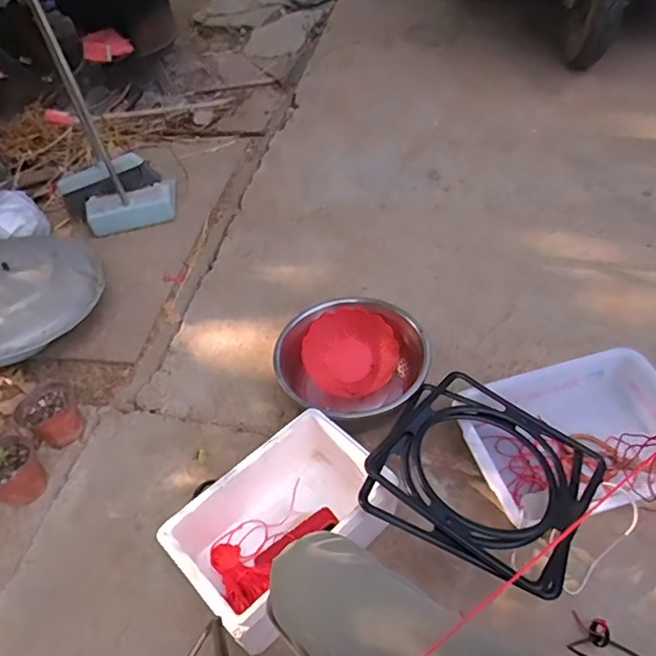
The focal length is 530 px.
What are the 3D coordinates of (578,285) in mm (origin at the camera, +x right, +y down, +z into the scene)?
(647, -109, 1348)

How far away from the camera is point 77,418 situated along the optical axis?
115.6cm

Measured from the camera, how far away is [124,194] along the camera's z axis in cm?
167.0

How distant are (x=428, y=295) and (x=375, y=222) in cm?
34.4

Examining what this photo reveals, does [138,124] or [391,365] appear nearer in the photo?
[391,365]

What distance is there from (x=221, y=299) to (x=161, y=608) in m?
0.77

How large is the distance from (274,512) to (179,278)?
0.80 meters

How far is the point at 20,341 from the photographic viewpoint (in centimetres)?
124.3

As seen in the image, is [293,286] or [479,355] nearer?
[479,355]

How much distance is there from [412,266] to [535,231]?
39.2 cm

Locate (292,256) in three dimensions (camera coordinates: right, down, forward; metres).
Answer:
(-0.104, -0.210, 1.598)

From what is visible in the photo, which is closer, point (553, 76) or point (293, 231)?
point (293, 231)

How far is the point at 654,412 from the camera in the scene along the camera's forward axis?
1035mm

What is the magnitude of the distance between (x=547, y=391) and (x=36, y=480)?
106.0 centimetres

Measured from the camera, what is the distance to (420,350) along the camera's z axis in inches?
45.06

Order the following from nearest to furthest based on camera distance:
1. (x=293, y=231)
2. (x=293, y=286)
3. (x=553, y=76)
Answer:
(x=293, y=286), (x=293, y=231), (x=553, y=76)

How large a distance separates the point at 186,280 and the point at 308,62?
1480 mm

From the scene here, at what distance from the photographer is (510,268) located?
4.629 ft

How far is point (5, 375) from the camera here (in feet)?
4.45

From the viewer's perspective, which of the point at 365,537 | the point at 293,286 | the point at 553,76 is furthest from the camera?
the point at 553,76

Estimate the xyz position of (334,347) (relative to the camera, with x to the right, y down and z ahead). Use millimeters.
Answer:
(17, 46, 1232)

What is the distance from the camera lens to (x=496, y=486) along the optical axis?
900 millimetres

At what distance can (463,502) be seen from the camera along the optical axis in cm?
97.7
